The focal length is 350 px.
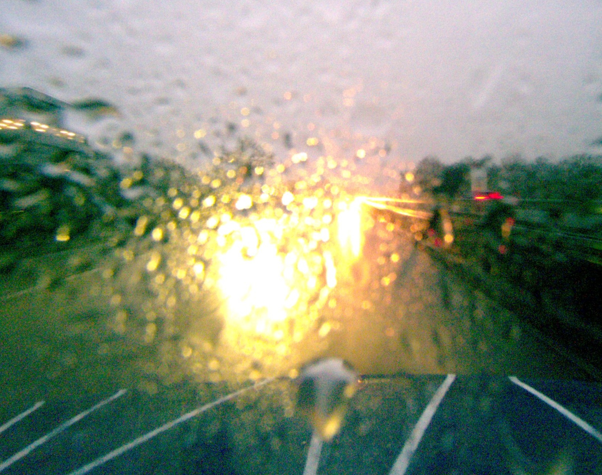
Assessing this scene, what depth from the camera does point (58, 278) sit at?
8749 mm

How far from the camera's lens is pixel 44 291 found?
747cm

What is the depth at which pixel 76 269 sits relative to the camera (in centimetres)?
977

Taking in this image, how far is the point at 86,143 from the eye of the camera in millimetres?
66850

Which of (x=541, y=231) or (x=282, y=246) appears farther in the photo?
(x=282, y=246)

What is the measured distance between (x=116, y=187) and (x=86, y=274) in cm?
4249

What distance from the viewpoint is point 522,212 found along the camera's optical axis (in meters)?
6.38

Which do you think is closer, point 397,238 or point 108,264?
point 108,264

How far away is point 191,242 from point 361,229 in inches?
306

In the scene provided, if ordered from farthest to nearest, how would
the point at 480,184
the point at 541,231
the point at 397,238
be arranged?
the point at 480,184 → the point at 397,238 → the point at 541,231

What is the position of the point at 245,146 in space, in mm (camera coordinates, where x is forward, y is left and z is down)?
(44321, 6801, -11625)

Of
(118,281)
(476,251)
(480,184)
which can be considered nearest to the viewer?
(118,281)

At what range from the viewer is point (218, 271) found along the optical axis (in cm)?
867

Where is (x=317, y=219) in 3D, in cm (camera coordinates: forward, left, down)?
(2499, -129, -132)

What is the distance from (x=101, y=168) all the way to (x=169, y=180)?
37.2ft

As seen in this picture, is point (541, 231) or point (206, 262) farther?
point (206, 262)

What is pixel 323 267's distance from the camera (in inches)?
322

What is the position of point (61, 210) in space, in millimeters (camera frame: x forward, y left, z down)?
(39070, 24625, -2993)

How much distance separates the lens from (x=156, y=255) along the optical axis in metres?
11.6

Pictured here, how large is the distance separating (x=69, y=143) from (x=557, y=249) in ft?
242

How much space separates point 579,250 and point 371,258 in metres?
4.85

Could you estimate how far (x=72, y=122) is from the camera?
6309 cm

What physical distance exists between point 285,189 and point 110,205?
124ft
